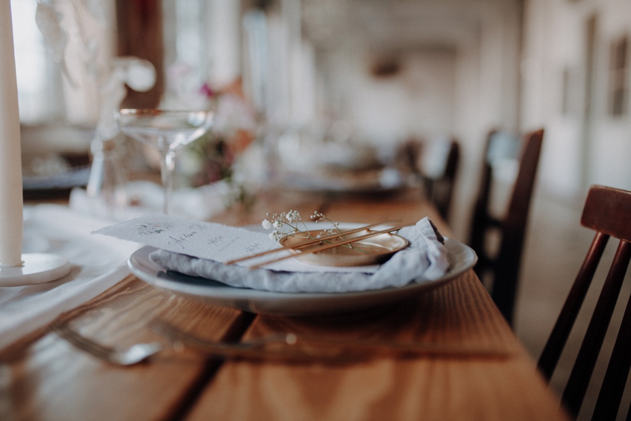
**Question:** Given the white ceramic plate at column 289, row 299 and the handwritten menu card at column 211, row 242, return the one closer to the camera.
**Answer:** It's the white ceramic plate.

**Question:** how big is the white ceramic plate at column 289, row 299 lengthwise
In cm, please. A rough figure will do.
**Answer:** I'd say 24 cm.

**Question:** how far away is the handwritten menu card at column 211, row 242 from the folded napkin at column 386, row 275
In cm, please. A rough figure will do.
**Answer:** They're about 16 cm apart.

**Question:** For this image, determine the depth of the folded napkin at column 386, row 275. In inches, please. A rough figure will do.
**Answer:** The folded napkin at column 386, row 275 sits about 20 in away.

